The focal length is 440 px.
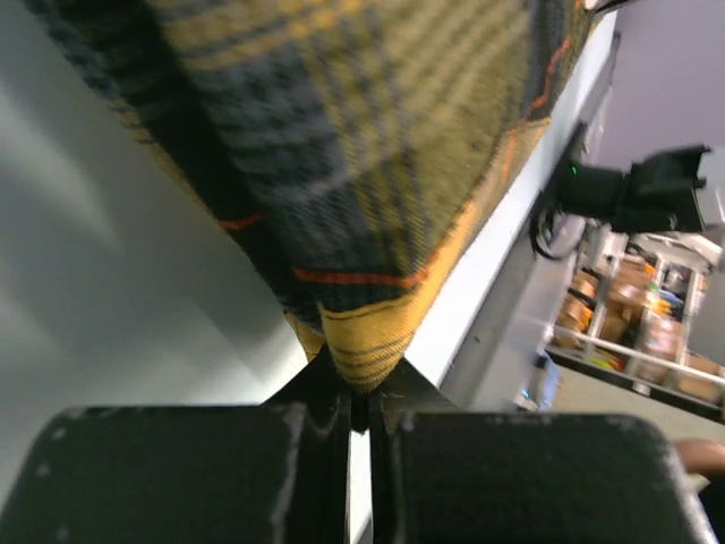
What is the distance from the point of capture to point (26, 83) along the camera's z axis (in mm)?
73

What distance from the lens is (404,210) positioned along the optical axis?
7.4cm

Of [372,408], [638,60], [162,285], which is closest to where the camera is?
[372,408]

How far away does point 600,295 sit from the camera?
12.297 ft

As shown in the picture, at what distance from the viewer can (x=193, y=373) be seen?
0.122 metres

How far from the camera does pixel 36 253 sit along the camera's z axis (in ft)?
0.269

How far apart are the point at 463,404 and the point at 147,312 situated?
0.360 m

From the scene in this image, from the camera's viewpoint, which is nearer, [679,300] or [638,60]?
[638,60]

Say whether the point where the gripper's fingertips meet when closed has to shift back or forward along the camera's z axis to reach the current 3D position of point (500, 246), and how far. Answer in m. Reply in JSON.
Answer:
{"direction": "forward", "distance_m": 0.236}

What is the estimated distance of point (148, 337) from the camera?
107mm

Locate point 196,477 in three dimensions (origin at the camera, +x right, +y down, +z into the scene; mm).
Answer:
(-12, 15, 31)

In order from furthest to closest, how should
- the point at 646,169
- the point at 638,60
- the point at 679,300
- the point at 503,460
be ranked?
the point at 679,300 → the point at 638,60 → the point at 646,169 → the point at 503,460

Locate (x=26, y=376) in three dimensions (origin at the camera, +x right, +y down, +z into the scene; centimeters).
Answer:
(-6.7, 2.1, 8.6)

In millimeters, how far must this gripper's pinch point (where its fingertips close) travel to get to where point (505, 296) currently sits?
334

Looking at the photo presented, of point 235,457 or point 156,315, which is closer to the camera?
point 235,457

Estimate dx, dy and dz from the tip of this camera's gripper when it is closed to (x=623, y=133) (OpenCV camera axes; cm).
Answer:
(44.3, -25.7, 61.7)

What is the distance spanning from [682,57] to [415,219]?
789 mm

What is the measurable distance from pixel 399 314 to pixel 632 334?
423.7 cm

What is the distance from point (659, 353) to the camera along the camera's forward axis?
3.631m

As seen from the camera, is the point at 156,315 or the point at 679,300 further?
the point at 679,300

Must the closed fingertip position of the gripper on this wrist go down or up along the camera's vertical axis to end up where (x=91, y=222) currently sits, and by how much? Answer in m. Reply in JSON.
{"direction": "up", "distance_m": 0.027}

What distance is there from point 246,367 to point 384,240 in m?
0.086

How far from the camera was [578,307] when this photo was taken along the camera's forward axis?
3808 mm

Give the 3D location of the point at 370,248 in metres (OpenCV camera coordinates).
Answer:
(0.000, -0.004, 0.074)

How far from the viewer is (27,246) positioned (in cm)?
8.0

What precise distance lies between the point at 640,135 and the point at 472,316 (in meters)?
0.601
